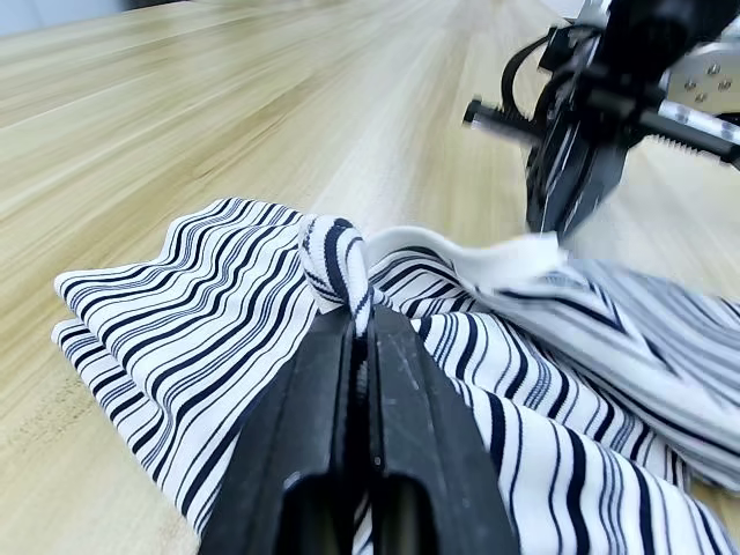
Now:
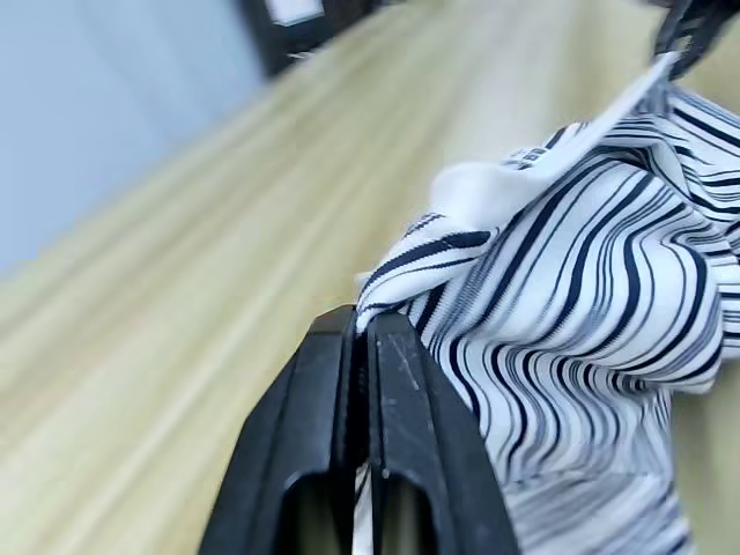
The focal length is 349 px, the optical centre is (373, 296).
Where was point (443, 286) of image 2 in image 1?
moved
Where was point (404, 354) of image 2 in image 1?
on the gripper
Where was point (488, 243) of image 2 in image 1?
moved
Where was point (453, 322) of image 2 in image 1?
moved
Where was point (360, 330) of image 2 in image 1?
on the gripper
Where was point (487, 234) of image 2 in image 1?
moved
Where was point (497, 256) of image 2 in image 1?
moved
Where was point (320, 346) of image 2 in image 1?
on the gripper
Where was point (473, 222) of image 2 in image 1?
moved
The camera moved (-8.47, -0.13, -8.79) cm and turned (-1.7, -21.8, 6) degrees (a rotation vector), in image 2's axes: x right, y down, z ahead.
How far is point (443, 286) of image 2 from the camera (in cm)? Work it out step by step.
Same point in image 1: it moved, so can't triangulate
Depth by eye: about 10.0 cm
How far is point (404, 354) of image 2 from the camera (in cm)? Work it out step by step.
Same point in image 1: it moves with the camera, so can't triangulate
Depth by eye: about 6.9 cm
